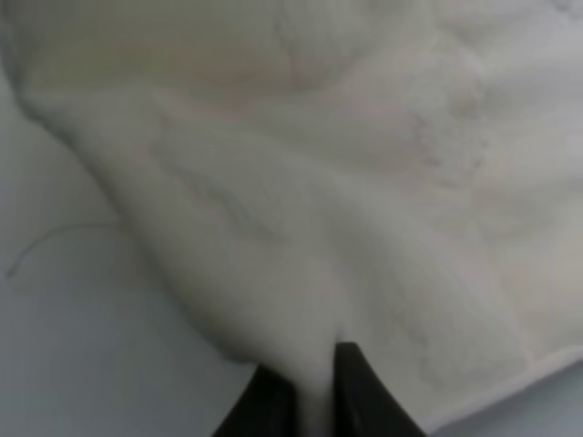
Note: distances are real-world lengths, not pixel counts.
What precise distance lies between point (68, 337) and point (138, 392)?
26 mm

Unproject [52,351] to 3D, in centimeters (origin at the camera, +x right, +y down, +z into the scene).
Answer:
(-6.9, 3.8, 16.2)

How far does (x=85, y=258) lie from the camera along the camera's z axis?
161 mm

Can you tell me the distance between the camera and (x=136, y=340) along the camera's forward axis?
0.537 feet

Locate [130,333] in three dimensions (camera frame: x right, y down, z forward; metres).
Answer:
(-0.047, 0.033, 0.163)

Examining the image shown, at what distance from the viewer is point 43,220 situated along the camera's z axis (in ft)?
0.523

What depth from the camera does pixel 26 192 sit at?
0.158 m

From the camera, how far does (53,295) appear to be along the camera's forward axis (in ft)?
0.528

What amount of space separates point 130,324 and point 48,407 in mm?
34

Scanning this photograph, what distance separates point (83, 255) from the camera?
0.529 ft

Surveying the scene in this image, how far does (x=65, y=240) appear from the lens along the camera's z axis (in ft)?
0.526

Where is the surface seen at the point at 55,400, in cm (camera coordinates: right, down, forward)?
(-6.9, 5.2, 16.3)

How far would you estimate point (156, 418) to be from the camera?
16.5cm

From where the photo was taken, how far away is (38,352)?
0.162 m
